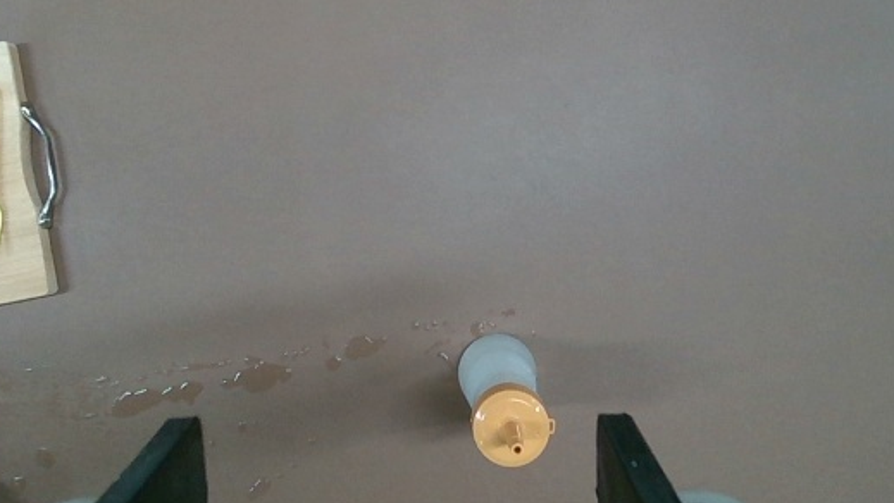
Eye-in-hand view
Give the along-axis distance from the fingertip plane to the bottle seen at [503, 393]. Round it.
It's 29 cm.
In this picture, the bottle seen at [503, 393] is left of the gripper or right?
From what I can see, right.
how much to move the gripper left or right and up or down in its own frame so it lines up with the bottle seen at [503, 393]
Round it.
Move the gripper 5 cm to the right and 12 cm down.
